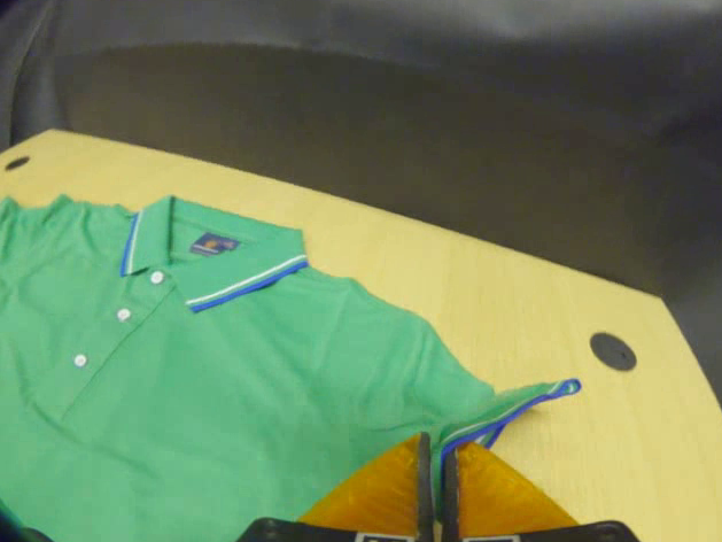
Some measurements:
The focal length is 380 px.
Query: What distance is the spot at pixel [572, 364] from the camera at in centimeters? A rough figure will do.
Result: 25 centimetres
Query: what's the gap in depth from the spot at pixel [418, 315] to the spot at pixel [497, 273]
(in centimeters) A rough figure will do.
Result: 6 centimetres
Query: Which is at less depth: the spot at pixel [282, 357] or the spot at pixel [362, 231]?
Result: The spot at pixel [282, 357]
